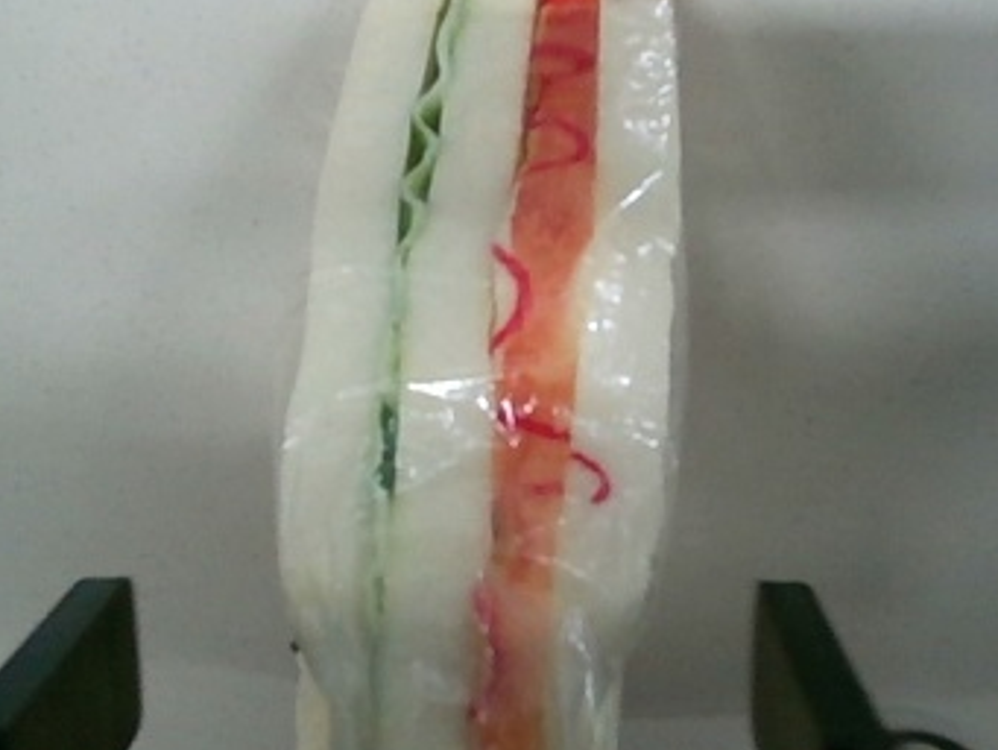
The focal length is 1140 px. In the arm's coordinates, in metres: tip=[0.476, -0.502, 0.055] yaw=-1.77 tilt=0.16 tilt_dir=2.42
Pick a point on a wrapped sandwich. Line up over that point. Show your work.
Wrapped sandwich: pixel (490, 490)
Going straight down, the gripper lands at: (453, 604)
Offset right in the image: about 0.010 m
Offset up in the image: about 0.034 m
Image right, in the arm's axes = (cos(yaw), sin(yaw)) = (cos(-1.77), sin(-1.77)) = (-0.198, -0.980)
Image up, in the arm's axes = (-sin(yaw), cos(yaw)) = (0.980, -0.198)
Move = offset right * image right + offset up * image up = 0.010 * (-0.198, -0.980) + 0.034 * (0.980, -0.198) = (0.031, -0.017) m
New position = tip + move = (0.476, -0.502) + (0.031, -0.017) = (0.507, -0.519) m
Length of the move = sqrt(0.031^2 + (-0.017)^2) = 0.035 m
Lined up before the move (within 0.02 m)? 0.035 >= 0.02, so no
